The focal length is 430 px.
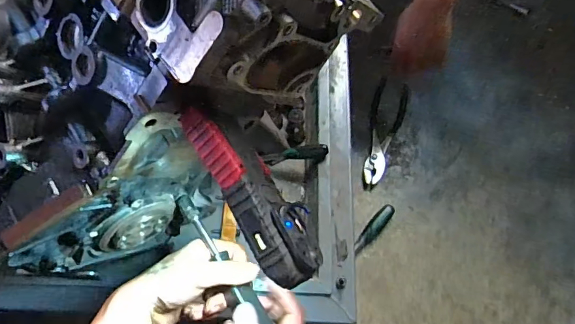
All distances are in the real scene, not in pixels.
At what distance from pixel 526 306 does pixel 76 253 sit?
711 mm

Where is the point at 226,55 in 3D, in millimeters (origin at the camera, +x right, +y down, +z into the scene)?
(-43, -75, 304)

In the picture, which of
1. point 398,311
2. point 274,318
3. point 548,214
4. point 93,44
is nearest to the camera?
point 93,44

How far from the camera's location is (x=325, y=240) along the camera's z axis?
1.985 feet

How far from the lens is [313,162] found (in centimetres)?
66.2

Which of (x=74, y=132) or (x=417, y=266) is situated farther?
(x=417, y=266)

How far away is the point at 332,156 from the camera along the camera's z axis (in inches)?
25.75

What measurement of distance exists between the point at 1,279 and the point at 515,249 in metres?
0.840

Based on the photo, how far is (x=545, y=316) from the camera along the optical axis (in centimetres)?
73.4

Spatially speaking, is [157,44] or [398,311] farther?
[398,311]

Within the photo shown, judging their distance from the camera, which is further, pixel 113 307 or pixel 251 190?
pixel 113 307

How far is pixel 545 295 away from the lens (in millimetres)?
745

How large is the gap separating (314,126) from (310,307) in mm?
274

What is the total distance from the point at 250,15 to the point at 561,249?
0.758m

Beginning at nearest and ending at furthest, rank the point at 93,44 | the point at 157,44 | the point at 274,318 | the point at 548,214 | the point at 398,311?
the point at 157,44
the point at 93,44
the point at 274,318
the point at 398,311
the point at 548,214

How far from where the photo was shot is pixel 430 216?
2.606ft

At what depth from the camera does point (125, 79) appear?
33.9cm

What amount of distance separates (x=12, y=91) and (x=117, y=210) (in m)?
0.140

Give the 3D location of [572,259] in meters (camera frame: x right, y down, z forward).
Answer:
(0.493, 0.169, 0.745)

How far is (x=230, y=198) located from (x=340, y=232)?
1.061 ft

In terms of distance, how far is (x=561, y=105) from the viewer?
89.8cm

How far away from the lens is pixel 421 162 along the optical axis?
2.778 ft

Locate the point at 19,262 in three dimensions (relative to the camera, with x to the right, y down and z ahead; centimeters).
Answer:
(-24.4, 9.1, 39.1)
